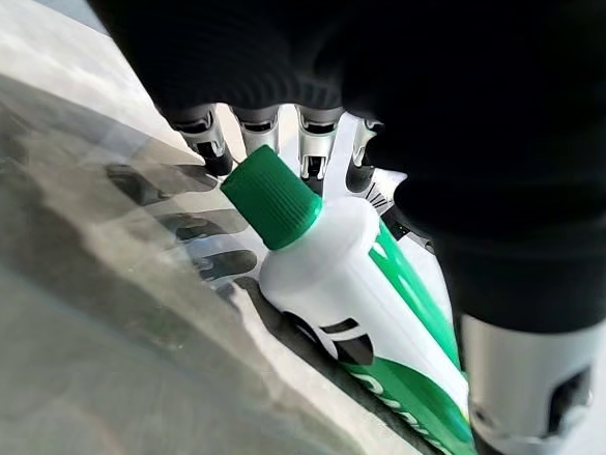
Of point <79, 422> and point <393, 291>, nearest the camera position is point <79, 422>.
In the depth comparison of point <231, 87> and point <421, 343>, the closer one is point <231, 87>.
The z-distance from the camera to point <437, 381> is 15 cm.
